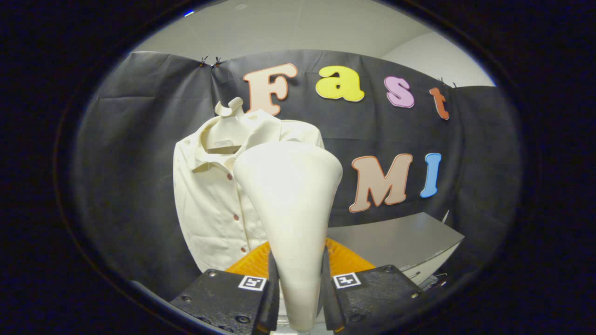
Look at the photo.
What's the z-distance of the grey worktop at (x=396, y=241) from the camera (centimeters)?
I'd estimate 36.7 cm.
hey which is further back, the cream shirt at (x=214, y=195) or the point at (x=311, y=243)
The cream shirt at (x=214, y=195) is deeper.
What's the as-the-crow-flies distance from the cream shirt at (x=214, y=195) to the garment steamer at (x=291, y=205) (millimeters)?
Somewhere around 271 mm.
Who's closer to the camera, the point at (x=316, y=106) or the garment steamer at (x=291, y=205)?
It looks like the garment steamer at (x=291, y=205) is nearer.
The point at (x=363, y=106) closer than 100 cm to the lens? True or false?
True
